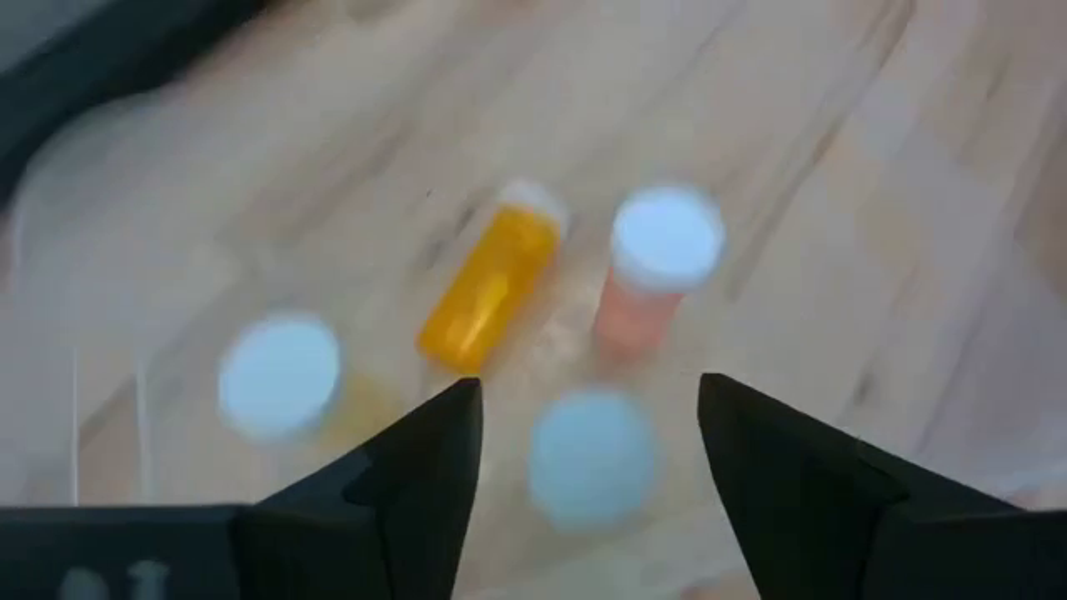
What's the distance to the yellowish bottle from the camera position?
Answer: 17.5cm
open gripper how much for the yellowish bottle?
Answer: 2.3cm
